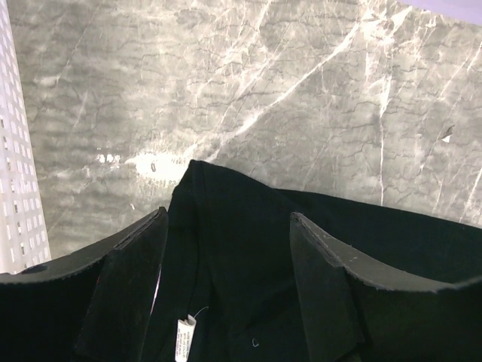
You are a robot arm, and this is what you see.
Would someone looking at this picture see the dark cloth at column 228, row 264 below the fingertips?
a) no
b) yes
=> b)
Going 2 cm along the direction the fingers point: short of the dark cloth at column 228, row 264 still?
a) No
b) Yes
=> a)
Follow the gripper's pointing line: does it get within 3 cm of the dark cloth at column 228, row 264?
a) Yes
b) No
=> b)
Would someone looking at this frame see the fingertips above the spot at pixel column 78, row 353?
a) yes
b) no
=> a)
